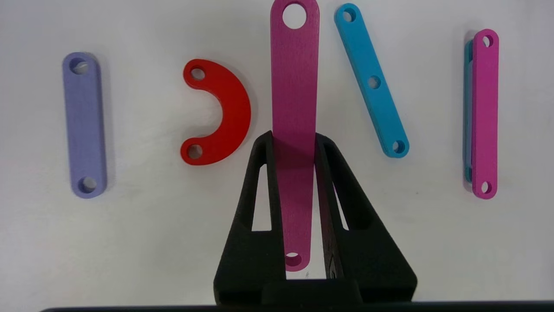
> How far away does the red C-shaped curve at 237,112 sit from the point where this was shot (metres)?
Its depth is about 0.185 metres.
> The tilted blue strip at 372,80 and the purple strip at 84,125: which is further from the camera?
The tilted blue strip, it's more distant.
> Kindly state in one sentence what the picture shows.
The picture shows a black gripper grasping a magenta strip above a pale surface on which several colourful pieces with holes are laid out.
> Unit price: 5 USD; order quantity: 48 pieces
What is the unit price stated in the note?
5 USD
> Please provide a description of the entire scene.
A black gripper holds a magenta strip with a hole at each end above a pale surface. To the left lie a lavender strip and a red C-shaped piece, while to the right are a tilted blue strip and another magenta strip resting over a blue piece.
